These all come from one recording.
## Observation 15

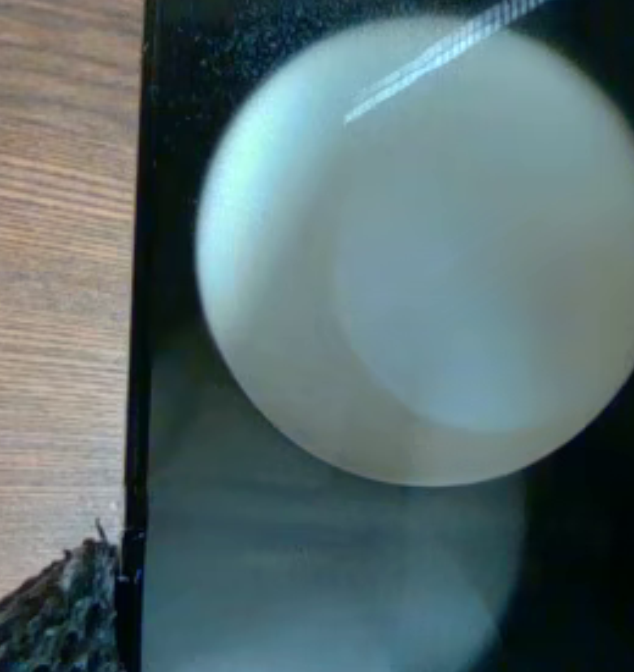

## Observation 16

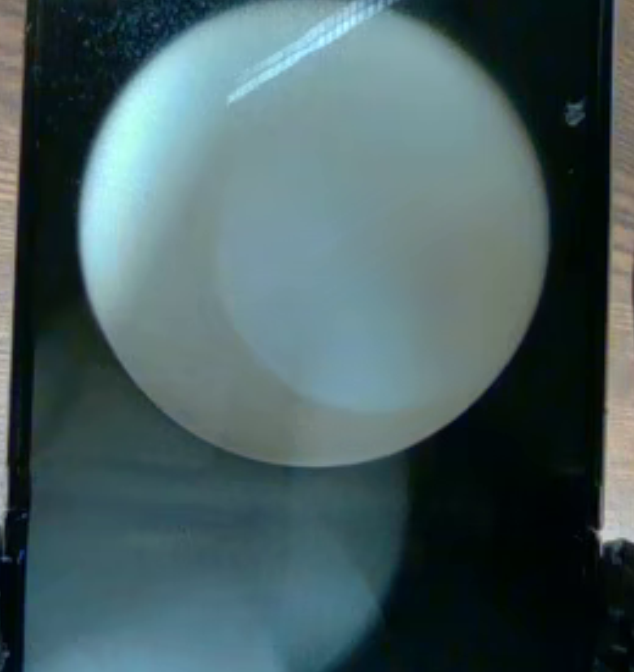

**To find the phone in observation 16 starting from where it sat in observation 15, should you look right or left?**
Left

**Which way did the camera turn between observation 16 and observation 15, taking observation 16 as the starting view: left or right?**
Left

